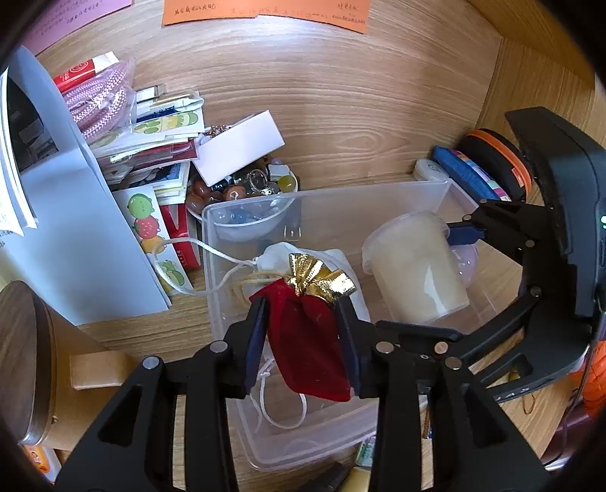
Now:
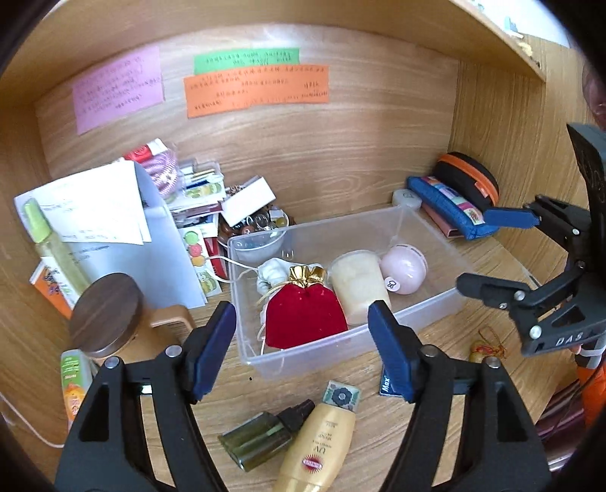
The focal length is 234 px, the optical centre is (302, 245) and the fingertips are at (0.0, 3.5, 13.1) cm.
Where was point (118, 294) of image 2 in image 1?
[15, 331]
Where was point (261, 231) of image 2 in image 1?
[256, 197]
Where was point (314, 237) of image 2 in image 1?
[331, 209]
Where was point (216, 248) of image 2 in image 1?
[184, 223]
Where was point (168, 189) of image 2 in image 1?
[106, 121]
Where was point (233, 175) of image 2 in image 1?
[218, 111]
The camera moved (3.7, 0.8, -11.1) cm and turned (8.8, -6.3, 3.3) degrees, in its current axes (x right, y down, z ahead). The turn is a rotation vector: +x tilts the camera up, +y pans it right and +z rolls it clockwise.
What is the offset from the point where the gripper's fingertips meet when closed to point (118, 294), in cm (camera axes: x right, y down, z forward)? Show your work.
In image 1: (15, 331)
Lens distortion: too large to triangulate
Estimated depth ≈ 15.1 cm
Right of the camera ≈ -15.9 cm
Down from the camera ≈ 4.2 cm
From the fingertips = (right, down, depth) − fingertips = (-15.9, 4.2, 15.1) − (0.0, 3.5, 13.1) = (-15.9, 0.7, 2.0) cm
Is that point where the fingertips would close? no
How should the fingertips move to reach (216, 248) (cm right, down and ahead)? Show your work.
In image 1: (184, 223)
Lens distortion: too large to triangulate
Estimated depth ≈ 28.6 cm
Right of the camera ≈ -11.1 cm
Down from the camera ≈ 0.4 cm
From the fingertips = (right, down, depth) − fingertips = (-11.1, 0.4, 28.6) − (0.0, 3.5, 13.1) = (-11.1, -3.1, 15.5) cm
Is that point where the fingertips would close? no
